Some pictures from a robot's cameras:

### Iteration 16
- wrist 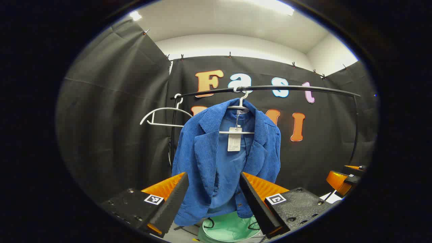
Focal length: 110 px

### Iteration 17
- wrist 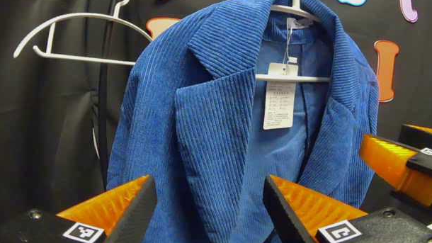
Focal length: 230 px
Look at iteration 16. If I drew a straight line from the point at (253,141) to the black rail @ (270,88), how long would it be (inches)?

8.3

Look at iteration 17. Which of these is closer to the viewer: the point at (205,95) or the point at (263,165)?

point at (205,95)

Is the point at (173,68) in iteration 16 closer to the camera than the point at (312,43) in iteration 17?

nope

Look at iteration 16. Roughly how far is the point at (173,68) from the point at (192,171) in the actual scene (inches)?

47.5

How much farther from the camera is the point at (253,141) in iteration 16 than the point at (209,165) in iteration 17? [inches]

5.3

